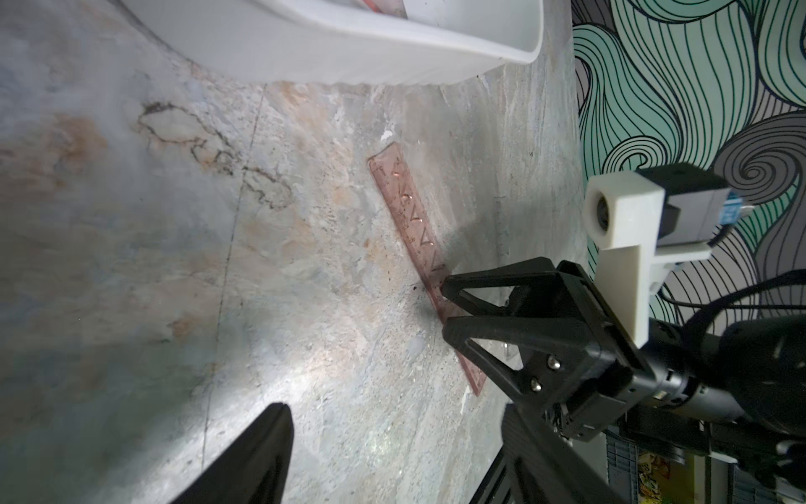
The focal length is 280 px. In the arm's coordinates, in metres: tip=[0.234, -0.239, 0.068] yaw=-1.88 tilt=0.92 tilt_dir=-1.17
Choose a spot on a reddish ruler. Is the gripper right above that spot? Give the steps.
Reddish ruler: pixel (387, 165)
Going straight down, the gripper lands at: (308, 374)
Offset right in the image: about 0.049 m
Offset up in the image: about 0.111 m
Image right, in the arm's axes = (cos(yaw), sin(yaw)) = (cos(-1.88), sin(-1.88)) = (-0.304, -0.953)
Image up, in the arm's axes = (-sin(yaw), cos(yaw)) = (0.953, -0.304)
Move = offset right * image right + offset up * image up = 0.049 * (-0.304, -0.953) + 0.111 * (0.953, -0.304) = (0.091, -0.080) m
New position = tip + move = (0.234, -0.239) + (0.091, -0.080) = (0.325, -0.319) m
Distance to move = sqrt(0.091^2 + (-0.080)^2) = 0.121 m
Lined up (within 0.02 m)? 0.121 >= 0.02, so no
